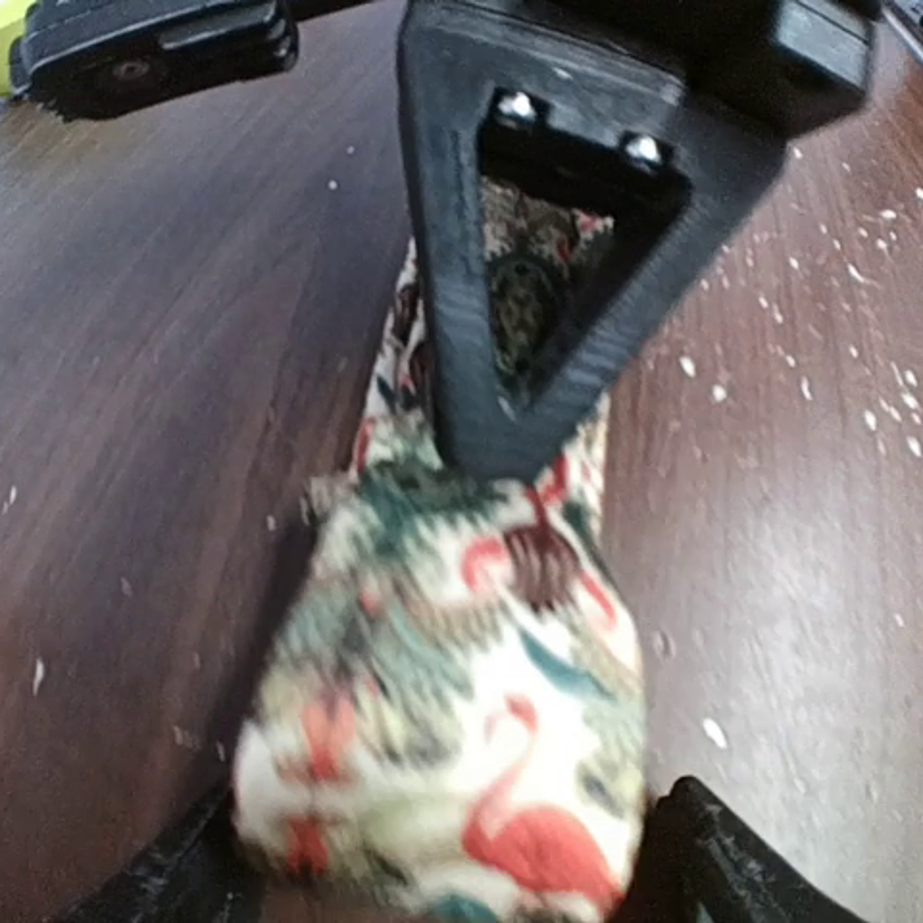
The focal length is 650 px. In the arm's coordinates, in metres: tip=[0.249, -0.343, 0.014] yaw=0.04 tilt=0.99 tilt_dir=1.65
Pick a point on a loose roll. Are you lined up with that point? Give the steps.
Loose roll: at (454, 731)
Spot straight below the gripper: (457, 816)
Error right in the image ≈ 0.002 m
Error up in the image ≈ 0.007 m
Image right, in the arm's axes = (cos(yaw), sin(yaw)) = (cos(0.04), sin(0.04)) = (0.999, 0.040)
Image up, in the arm's axes = (-sin(yaw), cos(yaw)) = (-0.040, 0.999)
Move = error right · image right + error up · image up = 0.002 · (0.999, 0.040) + 0.007 · (-0.040, 0.999) = (0.002, 0.007) m
Target = tip + move = (0.249, -0.343) + (0.002, 0.007) = (0.251, -0.336) m
Length of the move = √(0.002² + 0.007²) = 0.007 m
Lined up (within 0.02 m)? 0.007 < 0.02, so yes
